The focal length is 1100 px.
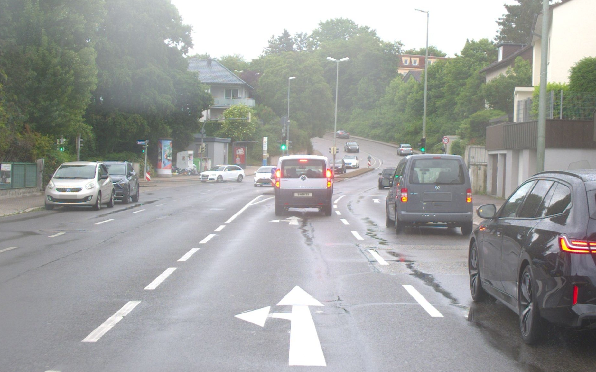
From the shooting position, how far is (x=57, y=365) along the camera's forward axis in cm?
838

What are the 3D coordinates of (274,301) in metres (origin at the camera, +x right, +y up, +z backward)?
(-0.26, -1.28, -12.30)

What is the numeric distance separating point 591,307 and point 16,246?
1350 cm

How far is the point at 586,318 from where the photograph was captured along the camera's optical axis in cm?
817

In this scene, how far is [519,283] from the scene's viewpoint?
8.46 metres

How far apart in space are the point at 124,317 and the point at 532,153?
40.9 metres

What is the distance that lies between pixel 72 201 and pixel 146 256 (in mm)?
18033

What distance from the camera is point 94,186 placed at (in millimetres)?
35820

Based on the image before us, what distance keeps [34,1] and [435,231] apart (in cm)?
2927

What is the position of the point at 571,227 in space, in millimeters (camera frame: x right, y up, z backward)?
(2072, -313, -8358)

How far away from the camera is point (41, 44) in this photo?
46747 millimetres

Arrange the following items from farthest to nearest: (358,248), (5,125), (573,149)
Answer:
(573,149) > (5,125) > (358,248)

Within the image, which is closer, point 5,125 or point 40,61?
point 5,125

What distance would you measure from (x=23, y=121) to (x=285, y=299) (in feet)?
105

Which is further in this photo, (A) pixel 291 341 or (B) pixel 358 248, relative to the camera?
(B) pixel 358 248

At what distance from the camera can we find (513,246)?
842 cm

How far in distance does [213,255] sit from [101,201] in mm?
18128

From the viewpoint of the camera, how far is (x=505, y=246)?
332 inches

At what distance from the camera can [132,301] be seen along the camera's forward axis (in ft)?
40.1

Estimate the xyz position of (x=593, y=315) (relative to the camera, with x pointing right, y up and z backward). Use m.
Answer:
(2.20, -0.96, -8.23)

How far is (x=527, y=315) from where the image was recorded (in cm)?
840

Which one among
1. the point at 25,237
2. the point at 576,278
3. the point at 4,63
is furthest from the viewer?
the point at 4,63

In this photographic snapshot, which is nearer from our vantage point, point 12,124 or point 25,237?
point 25,237
